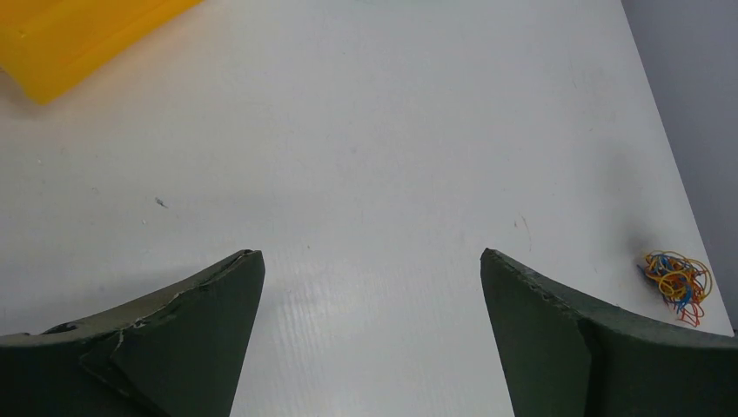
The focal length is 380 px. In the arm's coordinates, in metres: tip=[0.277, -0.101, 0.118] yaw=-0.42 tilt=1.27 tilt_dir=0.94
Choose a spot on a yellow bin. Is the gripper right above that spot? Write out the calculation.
Yellow bin: at (63, 35)
Spot straight below the gripper: (282, 286)
Offset right in the image ≈ -0.122 m
Offset up in the image ≈ 0.092 m
Image right, in the arm's axes = (cos(yaw), sin(yaw)) = (cos(-0.42), sin(-0.42)) = (0.913, -0.408)
Image up, in the arm's axes = (-sin(yaw), cos(yaw)) = (0.408, 0.913)
Move = offset right * image right + offset up * image up = -0.122 * (0.913, -0.408) + 0.092 * (0.408, 0.913) = (-0.074, 0.134) m
Goal = tip + move = (0.277, -0.101) + (-0.074, 0.134) = (0.203, 0.033) m
Length of the move = sqrt((-0.074)^2 + 0.134^2) = 0.153 m
Lined up (within 0.02 m)? 0.153 >= 0.02, so no
